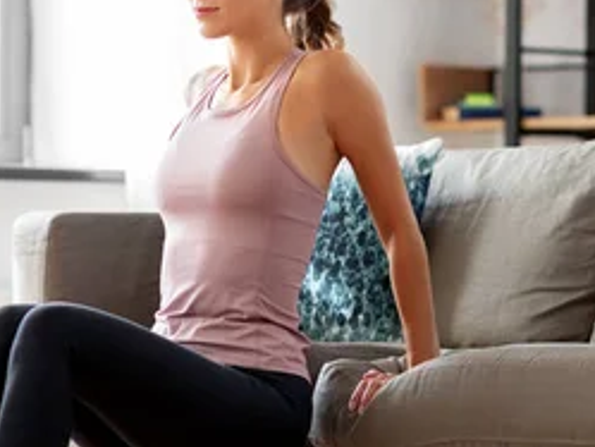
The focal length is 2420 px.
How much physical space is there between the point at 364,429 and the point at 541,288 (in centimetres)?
74

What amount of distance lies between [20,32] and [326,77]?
261 cm

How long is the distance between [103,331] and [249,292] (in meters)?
0.25

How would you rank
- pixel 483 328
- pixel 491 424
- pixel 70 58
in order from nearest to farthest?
pixel 491 424 → pixel 483 328 → pixel 70 58

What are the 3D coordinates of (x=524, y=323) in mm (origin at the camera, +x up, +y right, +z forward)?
(-164, 370, 3965)

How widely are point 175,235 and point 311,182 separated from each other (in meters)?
0.21

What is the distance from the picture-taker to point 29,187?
5.53m

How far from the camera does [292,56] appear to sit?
131 inches

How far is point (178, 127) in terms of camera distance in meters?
3.39

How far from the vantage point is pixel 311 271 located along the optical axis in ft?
13.4

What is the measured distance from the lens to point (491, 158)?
13.6 feet

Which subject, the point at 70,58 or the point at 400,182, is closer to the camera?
the point at 400,182

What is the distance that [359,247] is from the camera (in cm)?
404

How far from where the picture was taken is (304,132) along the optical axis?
128 inches

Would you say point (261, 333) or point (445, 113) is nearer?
point (261, 333)

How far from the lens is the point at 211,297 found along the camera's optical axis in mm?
3243

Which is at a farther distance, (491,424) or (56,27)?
(56,27)

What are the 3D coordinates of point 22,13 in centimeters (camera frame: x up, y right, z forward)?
(50, -66, 578)

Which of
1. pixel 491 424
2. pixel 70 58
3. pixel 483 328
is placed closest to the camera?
pixel 491 424

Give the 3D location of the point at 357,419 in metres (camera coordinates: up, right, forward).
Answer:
(-0.27, 0.08, 3.34)

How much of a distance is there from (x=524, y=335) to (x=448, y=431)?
75 centimetres

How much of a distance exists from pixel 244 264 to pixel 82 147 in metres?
2.42

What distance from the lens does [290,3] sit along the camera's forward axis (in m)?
3.38
